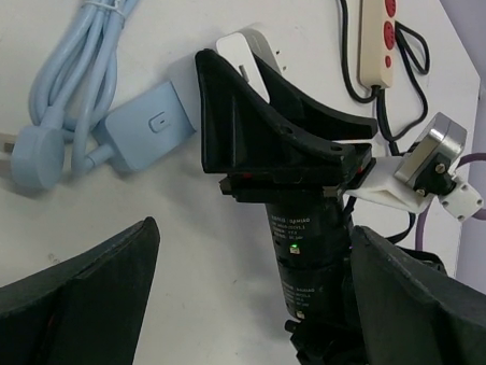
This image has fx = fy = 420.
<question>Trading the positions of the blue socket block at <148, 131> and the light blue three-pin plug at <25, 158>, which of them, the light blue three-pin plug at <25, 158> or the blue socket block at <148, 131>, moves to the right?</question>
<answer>the light blue three-pin plug</answer>
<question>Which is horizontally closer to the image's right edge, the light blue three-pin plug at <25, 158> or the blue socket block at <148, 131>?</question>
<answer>the blue socket block</answer>
